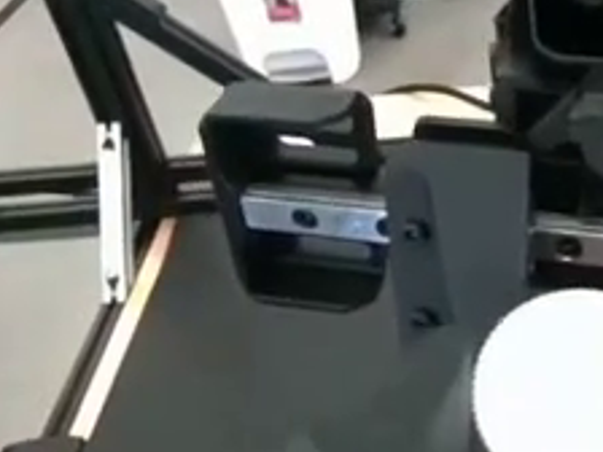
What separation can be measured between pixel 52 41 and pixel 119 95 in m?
2.62

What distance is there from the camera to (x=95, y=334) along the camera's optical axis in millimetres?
755

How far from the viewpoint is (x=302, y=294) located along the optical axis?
8.85 inches

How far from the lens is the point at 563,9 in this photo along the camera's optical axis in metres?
0.17

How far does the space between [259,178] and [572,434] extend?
12.8cm

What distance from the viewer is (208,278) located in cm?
77.5

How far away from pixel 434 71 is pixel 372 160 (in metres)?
2.49

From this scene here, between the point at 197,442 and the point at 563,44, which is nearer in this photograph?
the point at 563,44

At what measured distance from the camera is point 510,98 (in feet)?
0.62

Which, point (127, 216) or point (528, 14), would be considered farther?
point (127, 216)

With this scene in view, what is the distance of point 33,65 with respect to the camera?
3120 mm

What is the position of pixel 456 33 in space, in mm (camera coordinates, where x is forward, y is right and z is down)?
(2780, 502, -624)

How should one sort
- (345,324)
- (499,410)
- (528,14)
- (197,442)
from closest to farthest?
(499,410) → (528,14) → (197,442) → (345,324)

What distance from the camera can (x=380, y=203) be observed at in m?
0.20

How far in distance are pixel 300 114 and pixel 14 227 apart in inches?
29.74

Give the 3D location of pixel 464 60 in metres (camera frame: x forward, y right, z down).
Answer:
(2.644, 0.503, -0.511)

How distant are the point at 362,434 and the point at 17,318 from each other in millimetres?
2190

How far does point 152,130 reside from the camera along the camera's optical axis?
0.82 meters

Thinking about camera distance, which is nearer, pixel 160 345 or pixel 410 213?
pixel 410 213

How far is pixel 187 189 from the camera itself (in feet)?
2.83

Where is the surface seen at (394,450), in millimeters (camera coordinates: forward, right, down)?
(71, 8, 18)

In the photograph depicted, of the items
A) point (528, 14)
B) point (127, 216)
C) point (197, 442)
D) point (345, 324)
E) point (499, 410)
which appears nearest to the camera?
point (499, 410)

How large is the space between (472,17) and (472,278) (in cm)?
283.6
